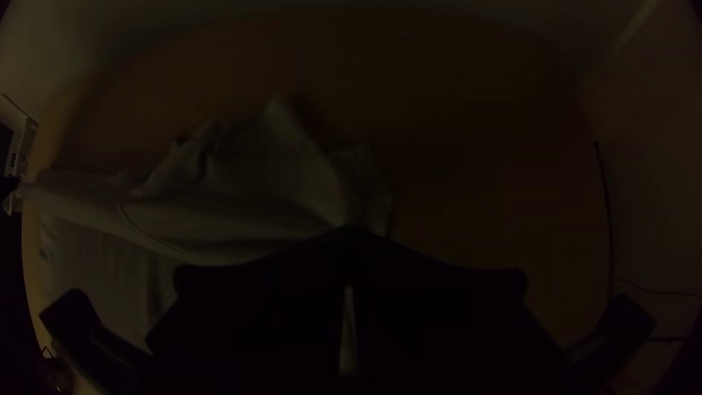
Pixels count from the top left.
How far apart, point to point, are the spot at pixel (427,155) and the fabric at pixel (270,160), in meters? Approximately 0.126 m
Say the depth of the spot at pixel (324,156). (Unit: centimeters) Approximately 16.5 cm
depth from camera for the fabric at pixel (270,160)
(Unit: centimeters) Approximately 17.1 cm
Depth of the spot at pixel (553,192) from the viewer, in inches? Approximately 7.5 in
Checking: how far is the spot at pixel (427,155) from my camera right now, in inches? Approximately 8.1 in
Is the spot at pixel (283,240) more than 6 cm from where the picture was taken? Yes
